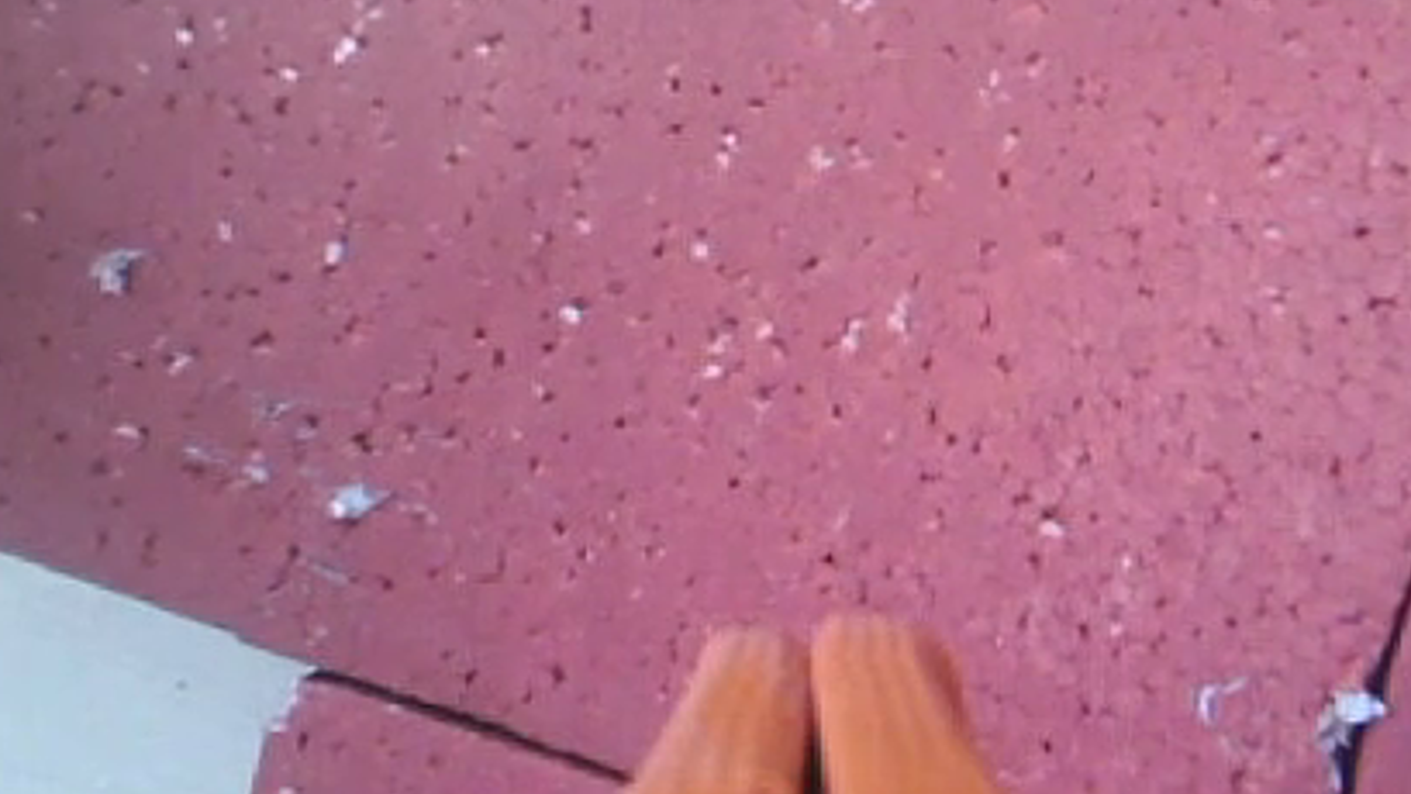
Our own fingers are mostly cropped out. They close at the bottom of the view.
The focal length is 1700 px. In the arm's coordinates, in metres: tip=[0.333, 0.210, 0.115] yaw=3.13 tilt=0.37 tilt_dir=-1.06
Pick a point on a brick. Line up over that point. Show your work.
Brick: at (760, 201)
Spot straight below the gripper: (939, 546)
Offset right in the image ~ -0.022 m
Offset up in the image ~ 0.041 m
Image right, in the arm's axes = (cos(yaw), sin(yaw)) = (cos(3.13), sin(3.13)) = (-1.000, 0.012)
Image up, in the arm's axes = (-sin(yaw), cos(yaw)) = (-0.012, -1.000)
Move = offset right * image right + offset up * image up = -0.022 * (-1.000, 0.012) + 0.041 * (-0.012, -1.000) = (0.022, -0.041) m
Target = tip + move = (0.333, 0.210) + (0.022, -0.041) = (0.355, 0.169) m
Length of the move = sqrt(0.022**2 + (-0.041)**2) = 0.047 m
Already lined up (within 0.02 m)? 0.047 >= 0.02, so no
